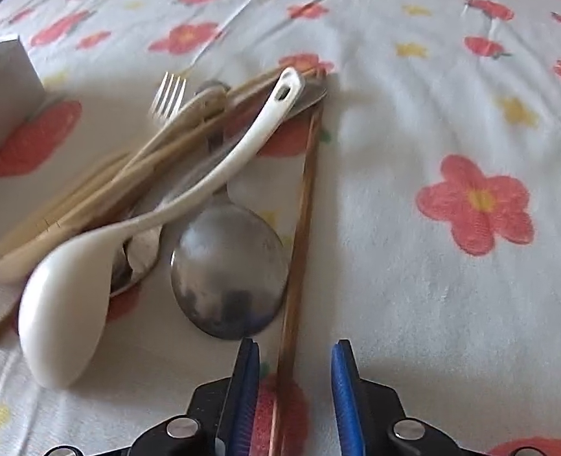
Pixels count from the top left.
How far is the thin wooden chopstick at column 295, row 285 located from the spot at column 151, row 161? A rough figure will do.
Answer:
About 0.09 meters.
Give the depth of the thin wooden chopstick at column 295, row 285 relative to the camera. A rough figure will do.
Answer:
About 0.15 meters.
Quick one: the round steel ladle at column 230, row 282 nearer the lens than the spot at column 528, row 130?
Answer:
Yes.
